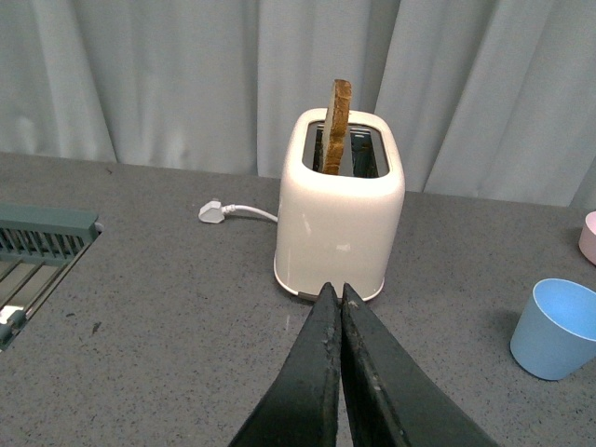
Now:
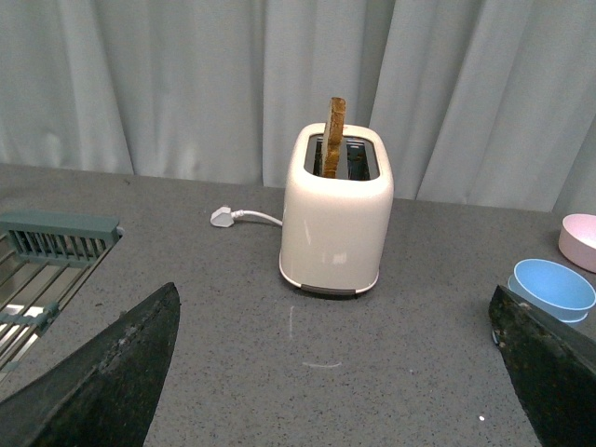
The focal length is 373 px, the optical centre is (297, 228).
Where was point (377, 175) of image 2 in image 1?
[386, 171]
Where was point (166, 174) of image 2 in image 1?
[151, 162]
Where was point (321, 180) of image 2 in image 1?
[322, 176]
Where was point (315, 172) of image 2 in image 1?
[315, 166]
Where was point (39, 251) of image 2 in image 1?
[11, 248]
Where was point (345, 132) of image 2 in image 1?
[349, 120]
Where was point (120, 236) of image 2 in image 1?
[99, 232]
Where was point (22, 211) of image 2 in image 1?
out of view
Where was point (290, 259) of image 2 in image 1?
[286, 263]
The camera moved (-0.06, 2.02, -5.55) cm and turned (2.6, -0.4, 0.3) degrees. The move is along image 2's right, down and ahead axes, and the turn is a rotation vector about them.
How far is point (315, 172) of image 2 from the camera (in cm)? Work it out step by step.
Same point in image 1: (315, 166)
Lens distortion: small
With the camera's turn undone = (315, 166) rotated by (-2.6, 0.4, -0.3) degrees = (317, 183)
Disparity in y = 183 − 172 = 11 px
Pixels from centre = 183 − 228 = -45 px
Depth = (focal length × move down − pixels from centre × move ahead) ÷ disparity = (373 × 2.02 − (-45) × (-5.55)) ÷ 11 = (753.46 − 249.75) ÷ 11 = 503.71 ÷ 11 = 45.8 cm
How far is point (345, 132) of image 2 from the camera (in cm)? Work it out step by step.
Same point in image 1: (349, 120)
Lens distortion: small
With the camera's turn undone = (349, 120) rotated by (-2.6, 0.4, -0.3) degrees = (351, 138)
Disparity in x = 351 − 345 = 6 px, too small to triangulate
Depth ≈ 54.1 cm
